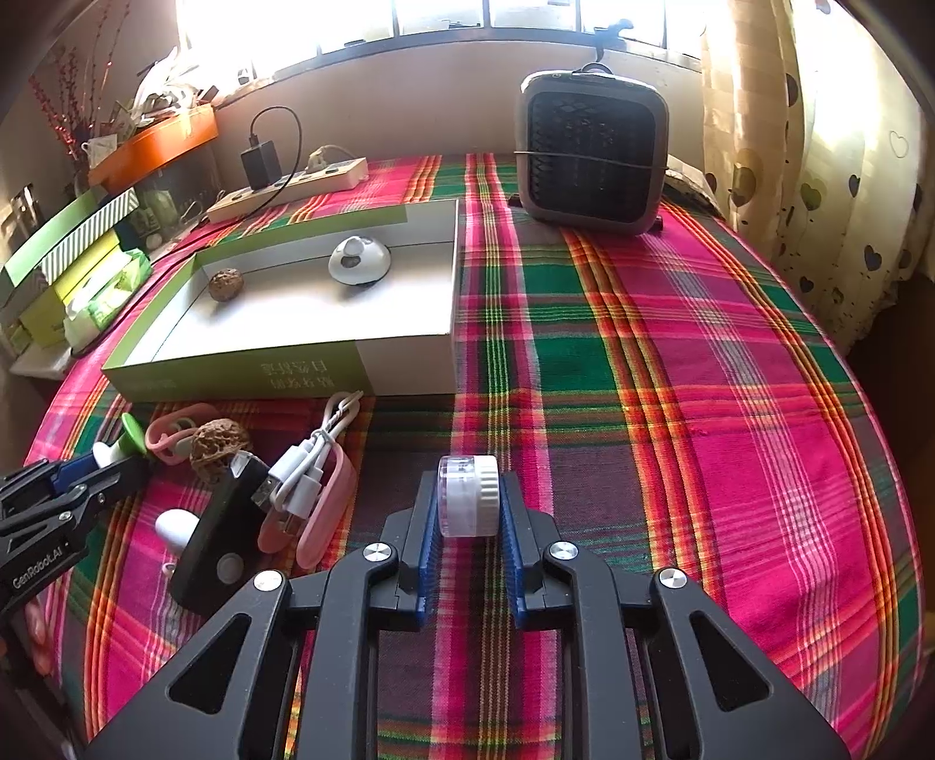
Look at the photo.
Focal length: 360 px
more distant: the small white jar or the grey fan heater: grey fan heater
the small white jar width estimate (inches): 0.7
